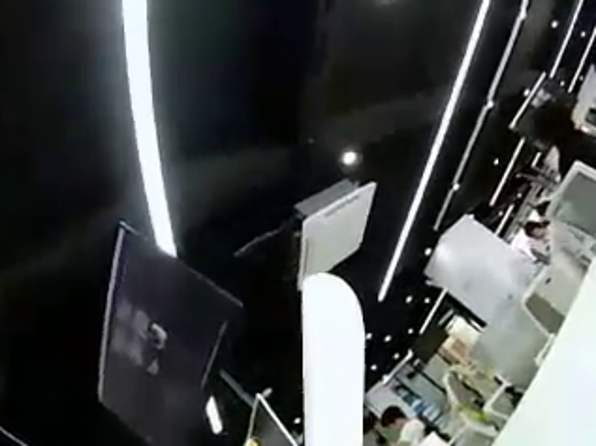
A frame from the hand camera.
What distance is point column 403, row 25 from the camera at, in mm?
3136 millimeters

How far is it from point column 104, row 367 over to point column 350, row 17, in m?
2.830 meters

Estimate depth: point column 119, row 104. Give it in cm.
210.9 centimeters

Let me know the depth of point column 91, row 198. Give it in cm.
226.4 centimeters

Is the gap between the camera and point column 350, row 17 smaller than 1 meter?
no

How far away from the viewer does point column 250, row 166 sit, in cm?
299.1 centimeters

